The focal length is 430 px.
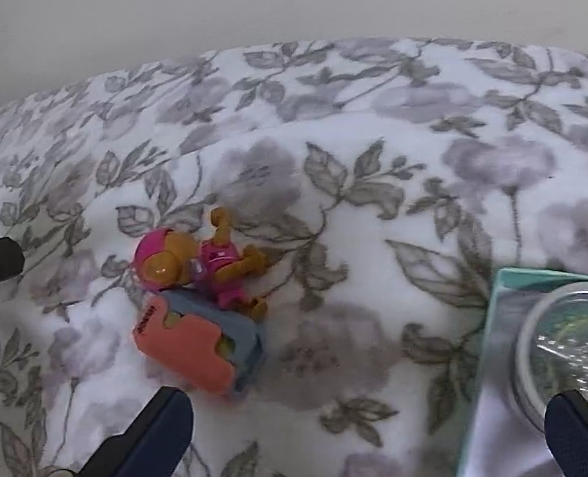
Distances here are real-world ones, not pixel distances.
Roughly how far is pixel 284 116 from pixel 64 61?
0.437 meters

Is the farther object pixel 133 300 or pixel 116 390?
pixel 133 300

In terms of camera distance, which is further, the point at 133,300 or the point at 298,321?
the point at 133,300

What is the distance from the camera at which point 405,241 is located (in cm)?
22.4

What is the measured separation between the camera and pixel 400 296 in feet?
0.679

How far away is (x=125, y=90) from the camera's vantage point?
1.482 feet

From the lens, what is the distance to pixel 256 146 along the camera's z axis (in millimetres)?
293

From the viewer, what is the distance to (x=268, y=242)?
0.825ft

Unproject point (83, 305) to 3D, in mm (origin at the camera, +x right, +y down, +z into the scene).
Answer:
(-142, 42, 258)

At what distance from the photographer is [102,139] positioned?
1.299ft

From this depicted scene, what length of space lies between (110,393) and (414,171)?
0.225m

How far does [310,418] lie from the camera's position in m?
0.184

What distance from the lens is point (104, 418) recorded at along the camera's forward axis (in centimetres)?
21.5

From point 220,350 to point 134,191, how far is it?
0.177 m

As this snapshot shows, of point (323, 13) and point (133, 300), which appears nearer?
point (133, 300)

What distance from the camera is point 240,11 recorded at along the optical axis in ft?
1.305

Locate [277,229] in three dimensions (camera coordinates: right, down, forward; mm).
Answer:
(-10, -5, 255)

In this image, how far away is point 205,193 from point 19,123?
0.468 meters

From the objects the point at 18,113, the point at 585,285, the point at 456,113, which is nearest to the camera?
the point at 585,285

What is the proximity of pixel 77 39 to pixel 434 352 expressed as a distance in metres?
0.588

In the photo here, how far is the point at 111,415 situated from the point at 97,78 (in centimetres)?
46.3

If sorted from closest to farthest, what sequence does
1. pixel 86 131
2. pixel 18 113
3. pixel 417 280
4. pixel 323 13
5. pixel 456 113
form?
pixel 417 280 → pixel 456 113 → pixel 323 13 → pixel 86 131 → pixel 18 113

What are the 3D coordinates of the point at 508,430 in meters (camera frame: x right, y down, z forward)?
(0.089, 0.082, 0.151)
